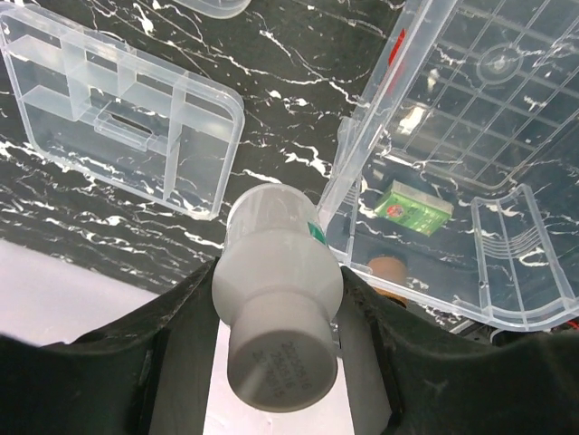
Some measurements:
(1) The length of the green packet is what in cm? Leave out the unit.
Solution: 6.0
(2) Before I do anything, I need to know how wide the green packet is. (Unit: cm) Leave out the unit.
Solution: 3.7
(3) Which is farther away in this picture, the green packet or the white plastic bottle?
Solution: green packet
